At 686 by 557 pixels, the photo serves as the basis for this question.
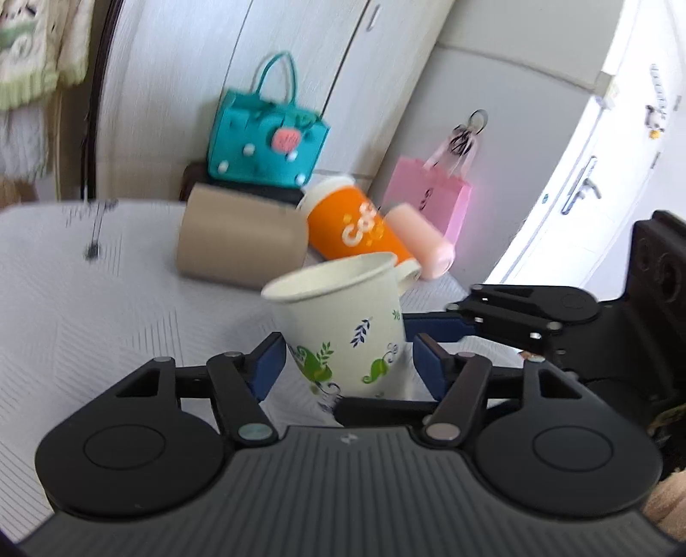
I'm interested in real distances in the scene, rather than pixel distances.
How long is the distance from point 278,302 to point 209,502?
96 millimetres

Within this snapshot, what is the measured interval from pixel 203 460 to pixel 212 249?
202mm

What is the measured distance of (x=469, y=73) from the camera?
35.65 inches

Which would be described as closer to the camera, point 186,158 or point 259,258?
point 259,258

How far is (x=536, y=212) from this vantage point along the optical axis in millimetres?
772

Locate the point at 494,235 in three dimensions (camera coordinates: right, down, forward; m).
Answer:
(0.432, -0.082, 0.865)

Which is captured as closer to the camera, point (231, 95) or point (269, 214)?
point (269, 214)

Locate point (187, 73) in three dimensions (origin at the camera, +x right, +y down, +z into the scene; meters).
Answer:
(-0.426, -0.509, 0.669)

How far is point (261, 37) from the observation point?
0.703 meters

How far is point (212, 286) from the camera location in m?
0.259

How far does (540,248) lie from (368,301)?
0.983 metres

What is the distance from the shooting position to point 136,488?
36 mm

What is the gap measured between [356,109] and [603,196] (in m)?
0.962

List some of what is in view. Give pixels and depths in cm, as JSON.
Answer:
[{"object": "white lid", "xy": [327, 191], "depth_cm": 33.1}, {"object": "white table", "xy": [86, 309], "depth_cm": 18.0}, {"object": "peach tube", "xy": [422, 240], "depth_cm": 39.2}, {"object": "beige cylinder", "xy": [240, 240], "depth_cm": 23.5}, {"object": "teal handbag", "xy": [266, 133], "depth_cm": 72.1}]

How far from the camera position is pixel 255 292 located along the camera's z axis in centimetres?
27.4

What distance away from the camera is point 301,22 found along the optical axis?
72.4 centimetres

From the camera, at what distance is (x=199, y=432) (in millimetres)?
55

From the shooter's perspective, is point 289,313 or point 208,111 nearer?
point 289,313
